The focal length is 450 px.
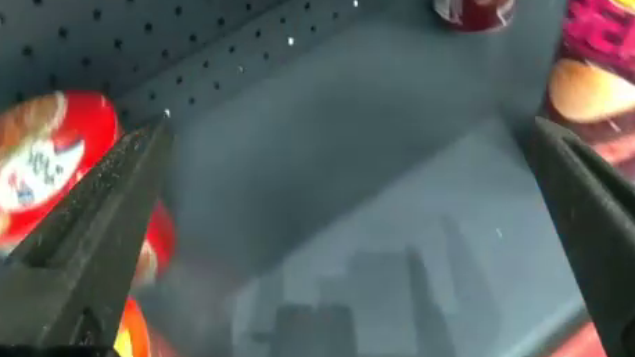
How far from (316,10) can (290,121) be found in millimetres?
102

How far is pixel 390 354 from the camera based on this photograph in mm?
257

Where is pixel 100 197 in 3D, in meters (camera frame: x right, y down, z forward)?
(-0.044, 0.004, 0.091)

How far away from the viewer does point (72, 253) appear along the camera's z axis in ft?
0.26

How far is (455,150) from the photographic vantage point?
1.041 ft

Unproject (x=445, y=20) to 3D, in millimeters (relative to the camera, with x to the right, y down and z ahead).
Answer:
(107, -132, 371)

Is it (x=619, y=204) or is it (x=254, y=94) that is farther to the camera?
(x=254, y=94)

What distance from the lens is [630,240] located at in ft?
0.29

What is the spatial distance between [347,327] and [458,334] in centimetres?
6.2

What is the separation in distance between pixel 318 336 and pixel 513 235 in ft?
0.44

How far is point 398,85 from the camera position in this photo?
0.36 meters

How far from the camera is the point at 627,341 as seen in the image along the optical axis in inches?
3.46

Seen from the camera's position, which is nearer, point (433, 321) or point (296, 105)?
point (433, 321)

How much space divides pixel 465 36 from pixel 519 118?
0.10 m

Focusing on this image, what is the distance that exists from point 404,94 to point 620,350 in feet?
0.93

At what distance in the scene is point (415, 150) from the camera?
0.33 m

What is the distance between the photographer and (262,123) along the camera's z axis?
1.207ft

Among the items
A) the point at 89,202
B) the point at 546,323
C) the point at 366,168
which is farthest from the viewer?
the point at 366,168

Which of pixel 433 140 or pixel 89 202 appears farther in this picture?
pixel 433 140

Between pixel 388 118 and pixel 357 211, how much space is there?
8.2 centimetres

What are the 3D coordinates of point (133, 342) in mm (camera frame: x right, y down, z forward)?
(-77, 69, 191)

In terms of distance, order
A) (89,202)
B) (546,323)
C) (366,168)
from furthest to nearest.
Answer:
1. (366,168)
2. (546,323)
3. (89,202)

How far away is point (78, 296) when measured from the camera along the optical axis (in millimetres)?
75
